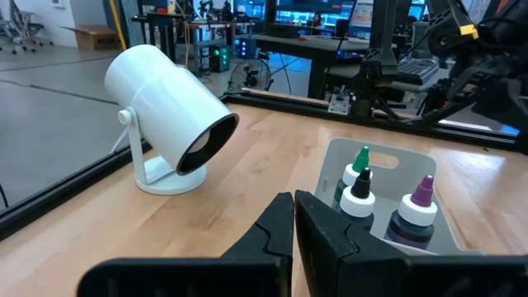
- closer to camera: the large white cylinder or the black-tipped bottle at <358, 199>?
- Closer: the black-tipped bottle
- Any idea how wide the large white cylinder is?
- I'd say 0.098 m.
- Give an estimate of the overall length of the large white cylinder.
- 0.174 m.
